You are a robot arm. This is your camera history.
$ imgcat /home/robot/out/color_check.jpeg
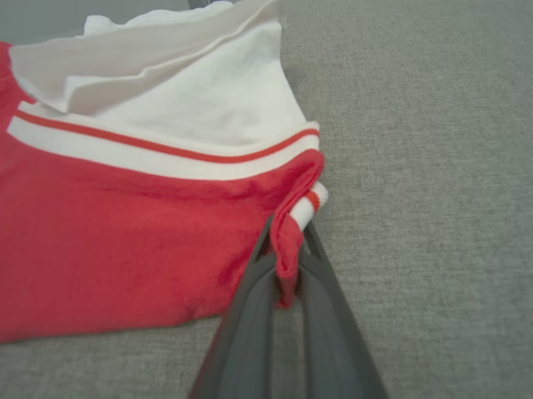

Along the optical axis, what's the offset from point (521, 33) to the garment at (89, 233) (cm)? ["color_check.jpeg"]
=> -5.4 cm
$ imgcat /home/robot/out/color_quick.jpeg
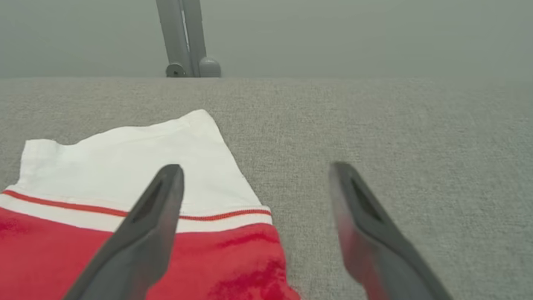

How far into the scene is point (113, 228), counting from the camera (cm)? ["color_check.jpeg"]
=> 11.6 cm
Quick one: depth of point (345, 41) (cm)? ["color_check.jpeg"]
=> 18.3 cm
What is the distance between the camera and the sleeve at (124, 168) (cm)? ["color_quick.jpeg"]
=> 24.1 cm
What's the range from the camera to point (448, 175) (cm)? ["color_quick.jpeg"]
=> 24.6 cm
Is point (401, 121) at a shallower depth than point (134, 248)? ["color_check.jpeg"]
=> nope
